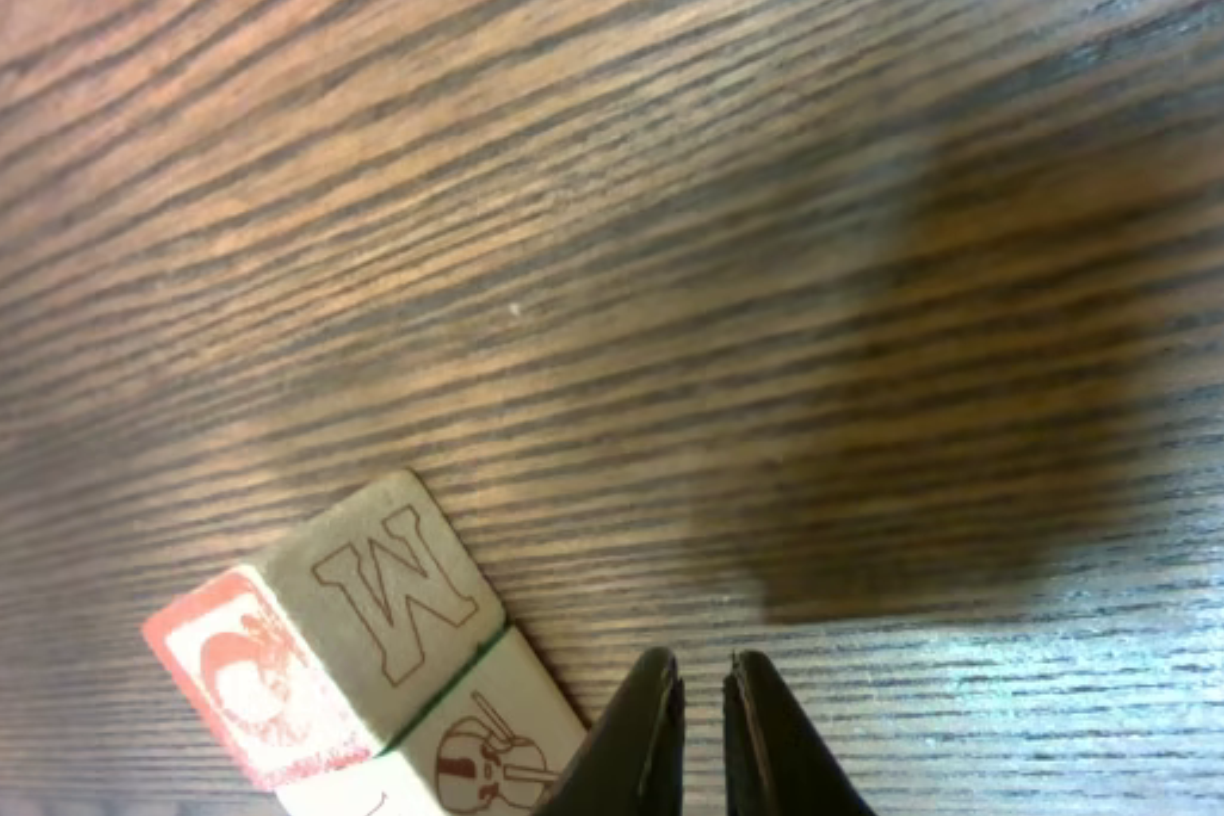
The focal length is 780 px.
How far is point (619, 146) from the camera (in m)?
0.091
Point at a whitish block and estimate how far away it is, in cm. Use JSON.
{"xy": [320, 640], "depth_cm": 9.6}
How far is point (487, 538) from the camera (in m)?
0.119
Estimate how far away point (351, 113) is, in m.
0.102
